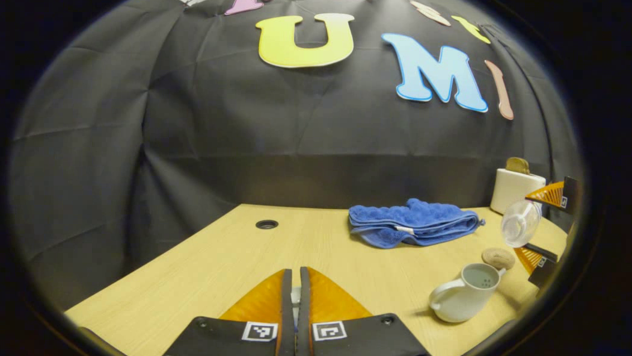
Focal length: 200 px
### I want to know how far the blue towel at [411, 221] is from the camera. Measure in meters. Just the number.
0.397

### Quick sanity check: the surface at [346, 221] more than 1 m out from the camera?
No.

### Determine whether the surface at [192, 278] is positioned at a distance of less than 0.4 m from the camera.
Yes.

### Tell me the distance between the camera and the surface at [279, 110]. Measure in meters. Just the number.
0.517

